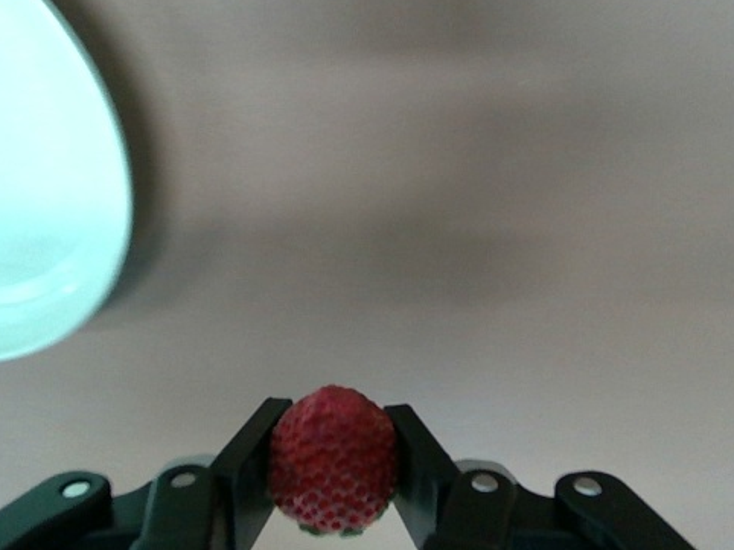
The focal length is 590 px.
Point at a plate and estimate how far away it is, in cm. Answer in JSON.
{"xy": [9, 203], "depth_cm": 24.2}
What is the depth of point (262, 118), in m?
0.22
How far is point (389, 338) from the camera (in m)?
0.26
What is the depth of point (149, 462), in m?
0.32
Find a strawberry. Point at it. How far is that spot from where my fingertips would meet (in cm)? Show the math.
Where the fingertips would meet: pixel (337, 429), depth ~ 16.4 cm
Strawberry: pixel (334, 442), depth ~ 13.0 cm
Ahead = object depth - fingertip depth = 13.0 - 16.4 = -3.4 cm
Right of the fingertips ~ 0.1 cm
Down from the fingertips ~ -1.0 cm
Distance = sqrt(ahead**2 + right**2 + down**2) = sqrt((-3.4)**2 + 0.1**2 + (-1.0)**2) = 3.5 cm
